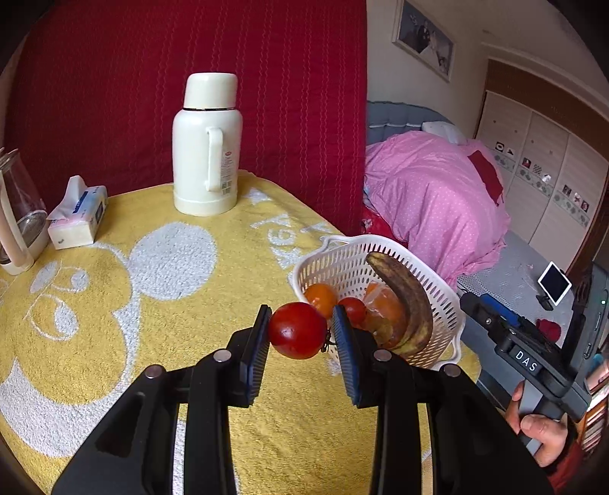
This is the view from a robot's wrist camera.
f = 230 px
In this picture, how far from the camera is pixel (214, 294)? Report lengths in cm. 25.9 cm.
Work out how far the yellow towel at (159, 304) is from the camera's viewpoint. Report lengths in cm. 22.9 cm.
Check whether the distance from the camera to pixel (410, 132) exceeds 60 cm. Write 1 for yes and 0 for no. 1
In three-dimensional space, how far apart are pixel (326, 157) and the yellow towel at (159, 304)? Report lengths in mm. 989 mm.
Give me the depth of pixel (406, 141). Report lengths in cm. 130.6 cm.
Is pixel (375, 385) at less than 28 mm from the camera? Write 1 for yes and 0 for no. 0
